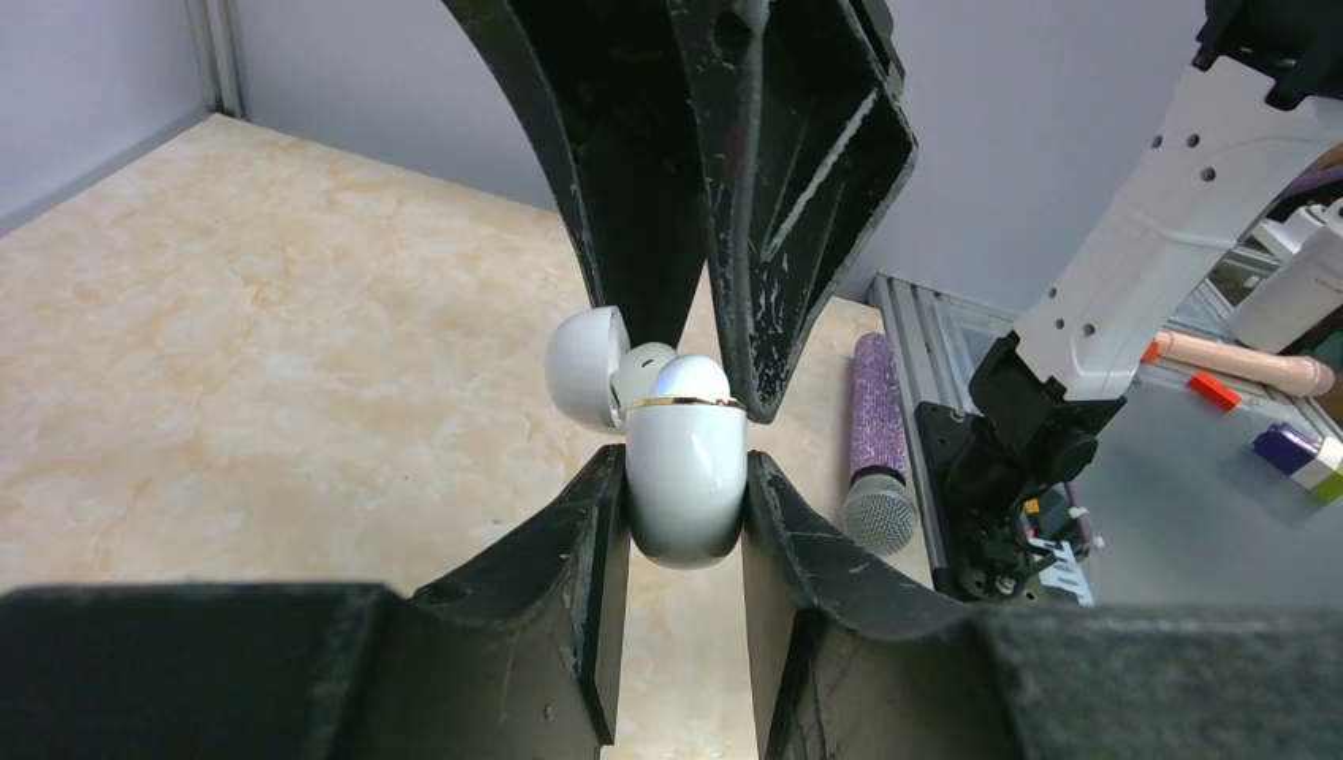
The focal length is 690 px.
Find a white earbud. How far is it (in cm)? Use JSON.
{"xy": [645, 391], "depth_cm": 12.8}
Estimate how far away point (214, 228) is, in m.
0.551
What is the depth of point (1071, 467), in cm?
45.9
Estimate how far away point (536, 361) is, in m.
0.541
